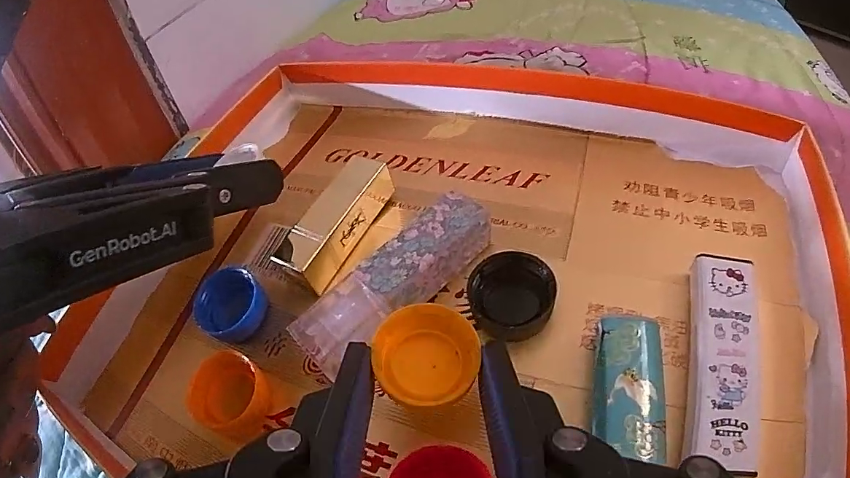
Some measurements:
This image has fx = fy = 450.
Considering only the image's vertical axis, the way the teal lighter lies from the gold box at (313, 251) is down.
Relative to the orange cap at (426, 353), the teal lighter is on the right in the image.
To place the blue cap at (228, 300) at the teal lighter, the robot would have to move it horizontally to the right in the image.
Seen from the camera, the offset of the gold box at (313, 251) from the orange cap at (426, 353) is 4.3 centimetres left, 2.8 centimetres up and 4.1 centimetres forward.
